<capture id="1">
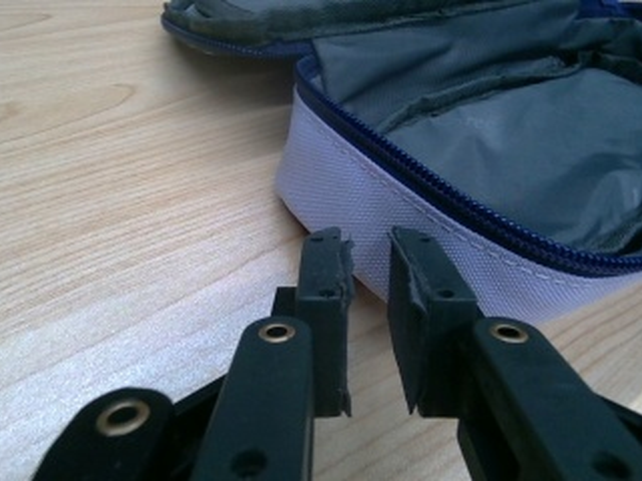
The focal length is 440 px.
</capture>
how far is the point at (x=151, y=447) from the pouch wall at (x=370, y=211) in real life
about 7.2 centimeters
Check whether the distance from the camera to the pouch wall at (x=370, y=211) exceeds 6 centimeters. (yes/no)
yes
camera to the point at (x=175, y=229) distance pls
about 14.2 centimeters
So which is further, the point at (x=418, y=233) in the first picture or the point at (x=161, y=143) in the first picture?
the point at (x=161, y=143) in the first picture
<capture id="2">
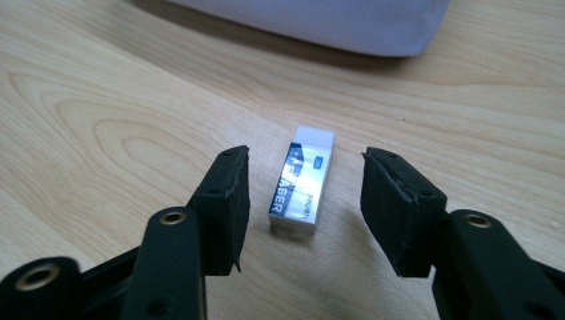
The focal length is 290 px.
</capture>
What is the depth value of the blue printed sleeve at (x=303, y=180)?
about 9.9 centimeters
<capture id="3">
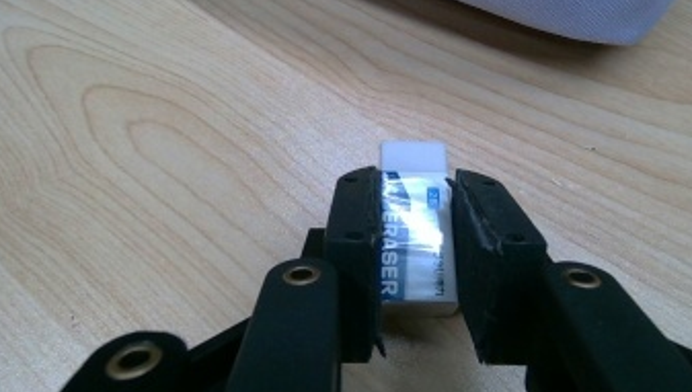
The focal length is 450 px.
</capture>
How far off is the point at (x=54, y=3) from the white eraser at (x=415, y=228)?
about 15.8 centimeters
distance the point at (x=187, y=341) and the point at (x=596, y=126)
about 12.6 centimeters
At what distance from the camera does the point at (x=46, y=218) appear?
about 12.1 centimeters
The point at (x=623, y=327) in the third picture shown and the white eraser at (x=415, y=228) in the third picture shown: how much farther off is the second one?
about 3.7 centimeters
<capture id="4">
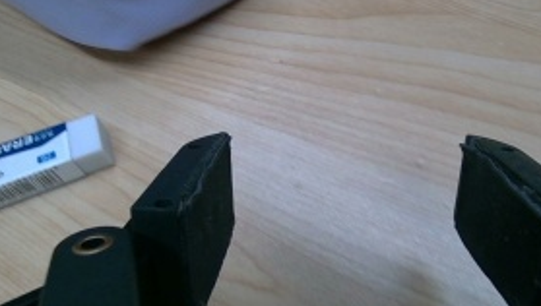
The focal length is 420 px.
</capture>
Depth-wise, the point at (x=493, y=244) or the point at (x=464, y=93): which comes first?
the point at (x=493, y=244)
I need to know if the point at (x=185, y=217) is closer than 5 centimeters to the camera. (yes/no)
no
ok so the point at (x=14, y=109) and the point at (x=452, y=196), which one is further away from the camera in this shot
the point at (x=14, y=109)
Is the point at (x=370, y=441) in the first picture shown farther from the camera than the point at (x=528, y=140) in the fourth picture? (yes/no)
no
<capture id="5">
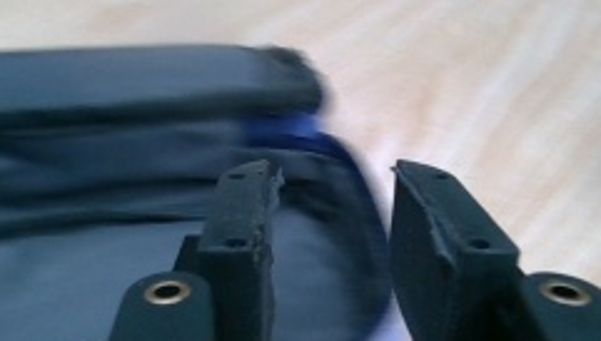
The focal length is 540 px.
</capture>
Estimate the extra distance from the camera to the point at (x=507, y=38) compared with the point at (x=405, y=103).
about 4.7 centimeters
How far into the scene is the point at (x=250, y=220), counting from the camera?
about 8.2 centimeters
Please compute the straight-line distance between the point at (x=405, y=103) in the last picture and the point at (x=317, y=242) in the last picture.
about 10.4 centimeters
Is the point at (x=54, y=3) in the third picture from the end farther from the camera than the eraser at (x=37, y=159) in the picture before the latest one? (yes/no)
yes
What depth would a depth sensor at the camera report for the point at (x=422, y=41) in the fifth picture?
about 31.5 centimeters
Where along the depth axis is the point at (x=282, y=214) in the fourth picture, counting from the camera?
about 13.4 centimeters
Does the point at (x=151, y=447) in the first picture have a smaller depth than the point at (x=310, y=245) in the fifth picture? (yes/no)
yes
